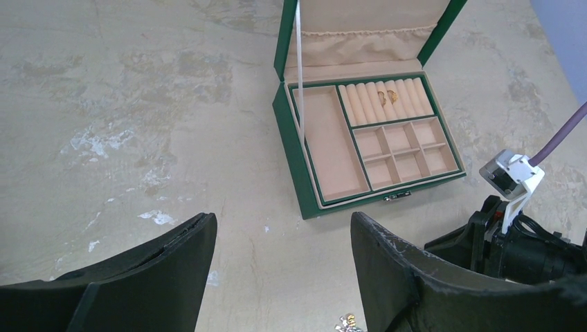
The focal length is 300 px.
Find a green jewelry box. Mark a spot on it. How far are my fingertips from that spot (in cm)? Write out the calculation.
Where the fingertips would meet: pixel (282, 219), depth ≈ 14.8 cm
Green jewelry box: pixel (369, 146), depth ≈ 39.9 cm
Forward = object depth − fingertip depth = 39.9 − 14.8 = 25.1 cm
Right of the fingertips ≈ 10.4 cm
Down from the fingertips ≈ -5.4 cm
Straight-line distance = √(forward² + right² + down²) = √(25.1² + 10.4² + (-5.4)²) = 27.7 cm
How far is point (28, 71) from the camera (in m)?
0.35
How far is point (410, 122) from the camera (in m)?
0.41
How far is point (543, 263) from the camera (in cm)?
28.3
